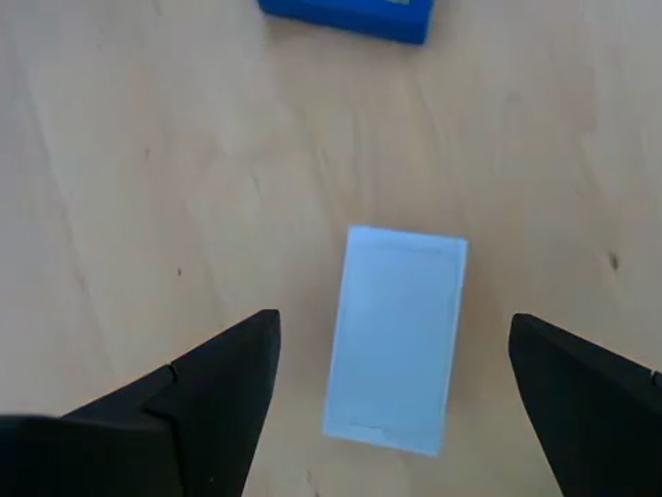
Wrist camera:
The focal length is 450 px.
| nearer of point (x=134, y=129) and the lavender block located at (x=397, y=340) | the lavender block located at (x=397, y=340) |
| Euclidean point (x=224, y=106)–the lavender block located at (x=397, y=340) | 108 mm |
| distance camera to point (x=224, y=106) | 170 mm |
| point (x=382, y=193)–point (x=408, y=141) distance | 21 mm |
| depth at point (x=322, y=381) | 161 mm |
